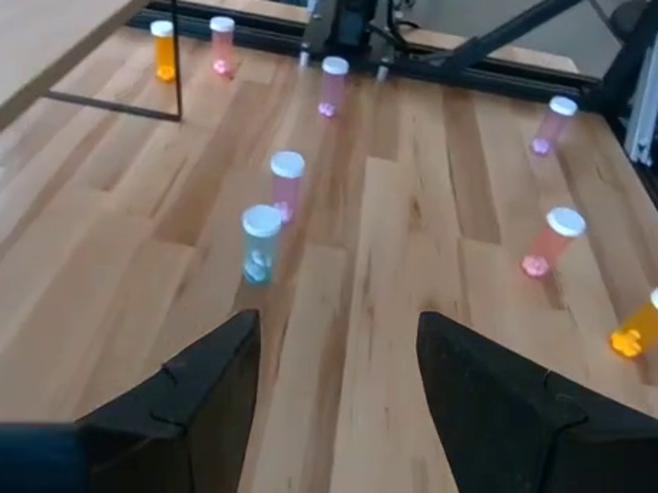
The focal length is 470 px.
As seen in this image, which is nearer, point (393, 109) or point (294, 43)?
point (393, 109)

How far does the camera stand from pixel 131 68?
1.822ft

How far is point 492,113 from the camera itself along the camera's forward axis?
2.002 ft

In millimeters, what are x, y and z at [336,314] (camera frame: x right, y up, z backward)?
(5, -52, -353)

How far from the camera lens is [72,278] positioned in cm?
33.6

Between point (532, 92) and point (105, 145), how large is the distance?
54.5cm

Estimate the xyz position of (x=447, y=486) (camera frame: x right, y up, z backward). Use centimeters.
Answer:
(7.1, -14.4, -27.9)

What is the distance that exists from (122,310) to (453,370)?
0.293m

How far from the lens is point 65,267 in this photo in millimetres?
342

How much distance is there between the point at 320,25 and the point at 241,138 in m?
0.268

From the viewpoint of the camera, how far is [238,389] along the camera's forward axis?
79 millimetres

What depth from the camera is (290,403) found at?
0.977 ft

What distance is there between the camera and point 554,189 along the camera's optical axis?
1.676 feet

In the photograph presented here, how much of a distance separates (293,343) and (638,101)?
21.65 inches

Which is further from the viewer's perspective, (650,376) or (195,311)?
(650,376)

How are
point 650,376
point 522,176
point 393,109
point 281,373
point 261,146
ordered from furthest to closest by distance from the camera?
point 393,109, point 522,176, point 261,146, point 650,376, point 281,373

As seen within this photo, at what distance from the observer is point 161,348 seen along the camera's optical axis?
0.309m

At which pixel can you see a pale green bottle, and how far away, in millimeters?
[261,245], 329 millimeters
